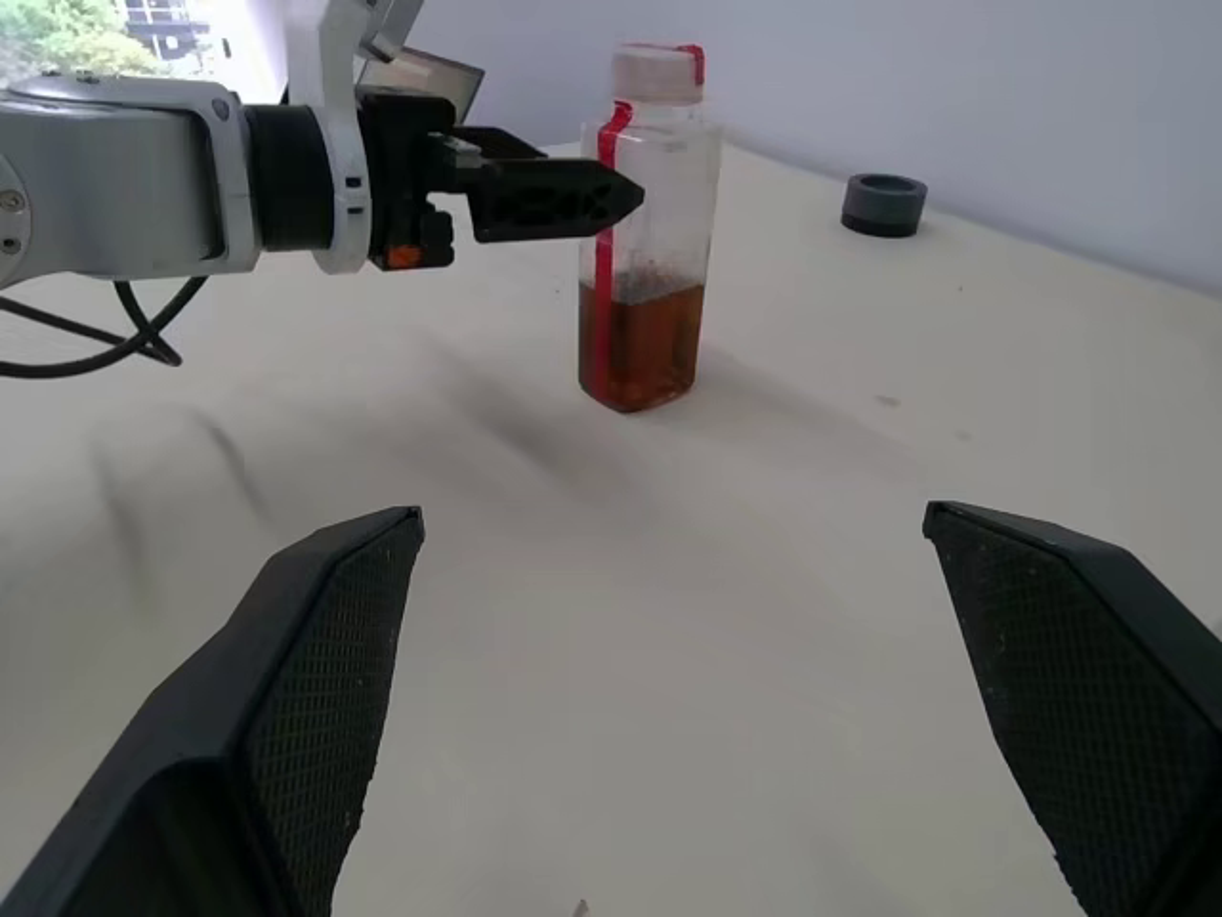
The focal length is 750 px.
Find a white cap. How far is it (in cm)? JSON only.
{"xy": [655, 75], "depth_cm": 28.9}
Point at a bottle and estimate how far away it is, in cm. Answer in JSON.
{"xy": [642, 272], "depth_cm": 33.0}
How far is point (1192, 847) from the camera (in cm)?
5.9
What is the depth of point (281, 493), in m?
0.32
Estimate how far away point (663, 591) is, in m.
0.28
